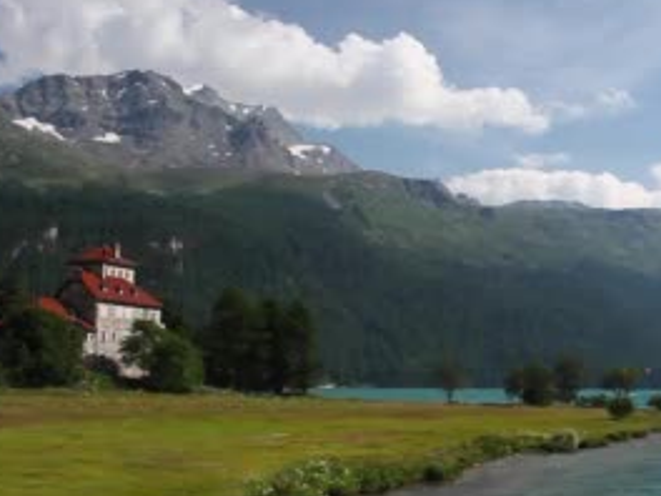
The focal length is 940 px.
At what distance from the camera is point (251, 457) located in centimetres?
7150

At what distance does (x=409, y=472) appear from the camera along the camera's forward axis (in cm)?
7339

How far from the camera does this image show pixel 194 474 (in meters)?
60.6

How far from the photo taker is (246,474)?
61.0 metres

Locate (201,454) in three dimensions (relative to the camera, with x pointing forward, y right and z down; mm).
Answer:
(72758, -9443, 15682)

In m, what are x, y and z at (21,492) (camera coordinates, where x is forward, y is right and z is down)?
(50.16, -15.30, 12.42)

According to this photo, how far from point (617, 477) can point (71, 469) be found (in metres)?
42.7

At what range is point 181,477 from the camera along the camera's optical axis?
59.3 metres

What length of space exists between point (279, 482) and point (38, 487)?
14.0 metres

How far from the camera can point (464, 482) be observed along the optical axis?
73274 mm

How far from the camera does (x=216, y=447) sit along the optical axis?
7882 cm

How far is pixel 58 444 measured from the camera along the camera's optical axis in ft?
245

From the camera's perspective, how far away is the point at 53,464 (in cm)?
6226

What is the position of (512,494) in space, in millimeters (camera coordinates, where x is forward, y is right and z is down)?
(65139, 12890, 17635)
